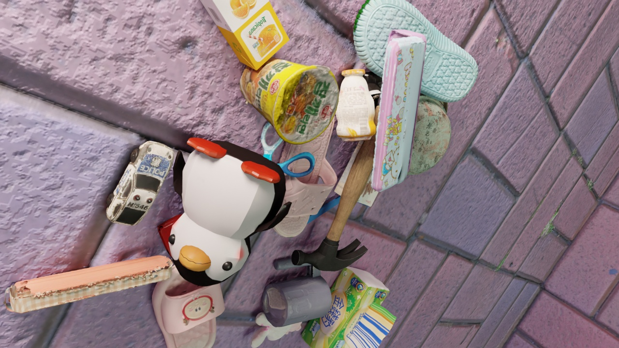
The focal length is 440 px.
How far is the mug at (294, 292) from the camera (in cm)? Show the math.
Edge pixels: (288, 256), (288, 325)
Real span parallel to the image plane ≈ 12.8 cm
Apparent span = 325 − 256 = 69 px
Distance = focal length × real span / apparent span = 440 × 12.8 / 69 = 81.6 cm
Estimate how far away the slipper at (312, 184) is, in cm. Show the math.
Edge pixels: (334, 118), (281, 236)
Real span parallel to the image plane ≈ 20.4 cm
Apparent span = √((334 − 281)² + (236 − 118)²) = 129 px
Distance = focal length × real span / apparent span = 440 × 20.4 / 129 = 69.6 cm
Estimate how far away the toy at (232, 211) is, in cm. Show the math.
Edge pixels: (204, 138), (204, 286)
Real span parallel to the image plane ≈ 19.5 cm
Apparent span = 286 − 138 = 148 px
Distance = focal length × real span / apparent span = 440 × 19.5 / 148 = 58.0 cm
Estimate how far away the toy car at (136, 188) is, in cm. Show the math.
Edge pixels: (159, 142), (118, 222)
Real span parallel to the image plane ≈ 11.0 cm
Apparent span = √((159 − 118)² + (222 − 142)²) = 90 px
Distance = focal length × real span / apparent span = 440 × 11.0 / 90 = 53.8 cm
